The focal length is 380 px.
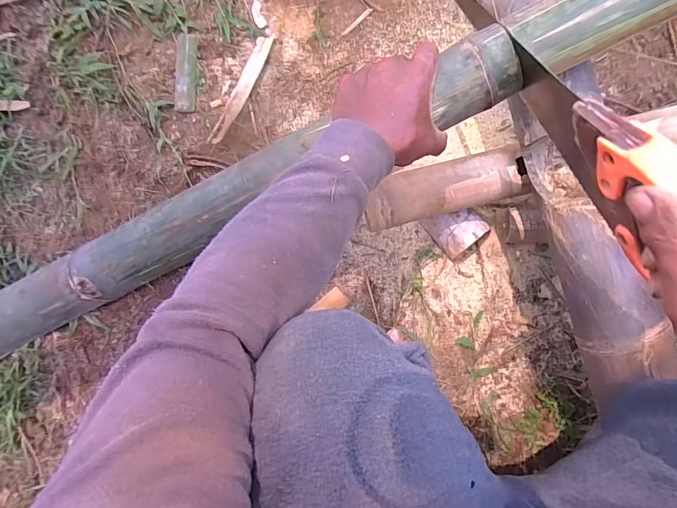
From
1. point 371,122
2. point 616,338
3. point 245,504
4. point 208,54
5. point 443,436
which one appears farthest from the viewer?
point 208,54

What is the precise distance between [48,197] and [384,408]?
80.2 centimetres

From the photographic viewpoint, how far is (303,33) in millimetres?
681

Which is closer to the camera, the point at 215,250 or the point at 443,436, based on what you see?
the point at 443,436

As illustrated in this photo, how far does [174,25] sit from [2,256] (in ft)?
1.715

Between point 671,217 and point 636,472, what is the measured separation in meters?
0.255

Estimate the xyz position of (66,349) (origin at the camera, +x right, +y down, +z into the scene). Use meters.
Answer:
(-0.476, 0.169, 0.729)

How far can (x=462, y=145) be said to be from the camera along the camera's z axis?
1.982ft

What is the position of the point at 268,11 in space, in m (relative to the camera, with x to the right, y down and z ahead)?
(-0.122, -0.436, 0.702)

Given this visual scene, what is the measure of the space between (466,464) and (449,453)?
3.4 cm

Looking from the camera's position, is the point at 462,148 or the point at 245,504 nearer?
the point at 245,504

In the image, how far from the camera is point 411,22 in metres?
0.647

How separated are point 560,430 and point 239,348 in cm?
51.2

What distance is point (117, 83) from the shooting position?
0.723 m

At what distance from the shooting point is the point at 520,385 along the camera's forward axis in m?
0.540

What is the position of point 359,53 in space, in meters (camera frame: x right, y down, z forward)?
(0.039, -0.347, 0.659)

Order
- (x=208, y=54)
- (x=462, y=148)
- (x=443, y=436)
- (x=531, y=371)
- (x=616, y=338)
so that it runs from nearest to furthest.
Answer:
(x=443, y=436), (x=616, y=338), (x=531, y=371), (x=462, y=148), (x=208, y=54)

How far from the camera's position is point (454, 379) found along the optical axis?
565mm

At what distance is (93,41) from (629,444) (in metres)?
1.009

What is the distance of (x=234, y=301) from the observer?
0.248 meters

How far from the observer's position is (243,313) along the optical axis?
0.248 metres

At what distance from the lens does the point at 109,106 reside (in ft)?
2.392

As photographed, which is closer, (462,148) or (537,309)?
(537,309)
